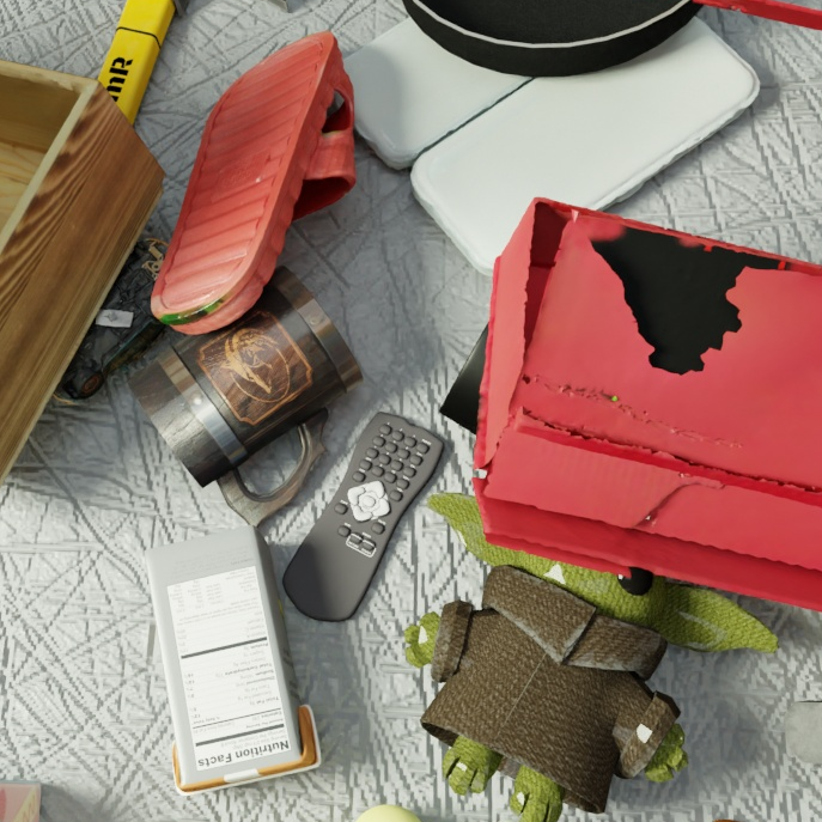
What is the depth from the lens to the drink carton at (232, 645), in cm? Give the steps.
Edge pixels: (201, 537), (251, 781)
Real span across the view ~ 13.1 cm
Span in pixels = sqrt((251 - 201)**2 + (781 - 537)**2) = 249 px
Focal length ~ 1100 px
Depth = focal length * real span / span in pixels = 1100 * 13.1 / 249 = 57.9 cm
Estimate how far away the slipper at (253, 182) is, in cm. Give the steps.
Edge pixels: (347, 73), (150, 308)
Real span across the view ~ 17.9 cm
Span in pixels = sqrt((347 - 150)**2 + (308 - 73)**2) = 307 px
Depth = focal length * real span / span in pixels = 1100 * 17.9 / 307 = 64.1 cm
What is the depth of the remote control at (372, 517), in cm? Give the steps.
Edge pixels: (413, 423), (304, 615)
Real span across the view ~ 12.3 cm
Span in pixels = sqrt((413 - 304)**2 + (615 - 423)**2) = 221 px
Depth = focal length * real span / span in pixels = 1100 * 12.3 / 221 = 61.2 cm
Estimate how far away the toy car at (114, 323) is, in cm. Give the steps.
Edge pixels: (162, 240), (73, 403)
Real span across the view ~ 11.1 cm
Span in pixels = sqrt((162 - 73)**2 + (403 - 240)**2) = 186 px
Depth = focal length * real span / span in pixels = 1100 * 11.1 / 186 = 65.6 cm
